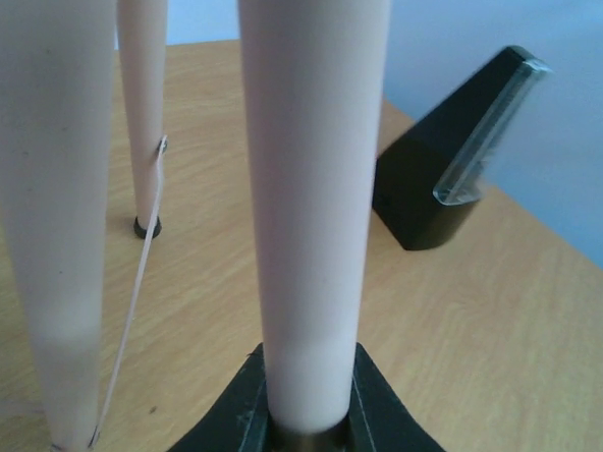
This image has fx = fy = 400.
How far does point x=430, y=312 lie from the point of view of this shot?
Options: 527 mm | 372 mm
372 mm
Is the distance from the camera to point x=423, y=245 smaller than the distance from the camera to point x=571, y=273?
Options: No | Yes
Yes
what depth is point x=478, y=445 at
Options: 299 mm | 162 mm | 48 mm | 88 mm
299 mm
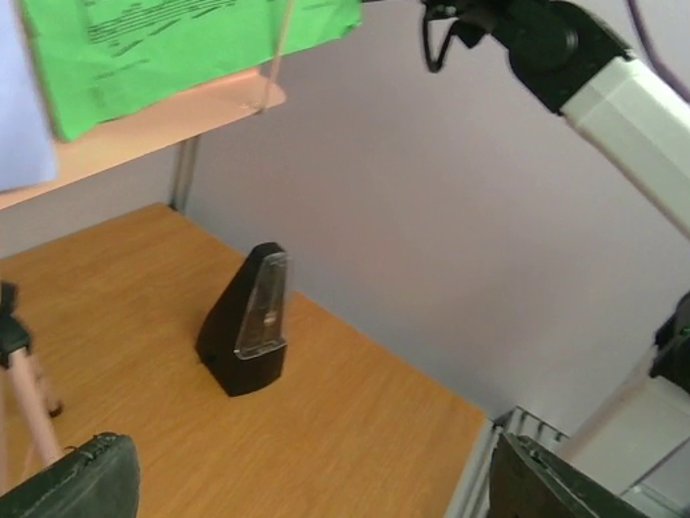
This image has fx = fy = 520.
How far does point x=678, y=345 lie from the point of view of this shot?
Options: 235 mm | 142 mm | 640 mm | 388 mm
388 mm
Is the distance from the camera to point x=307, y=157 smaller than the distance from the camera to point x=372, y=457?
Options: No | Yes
No
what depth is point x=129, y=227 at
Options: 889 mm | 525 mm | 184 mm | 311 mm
889 mm
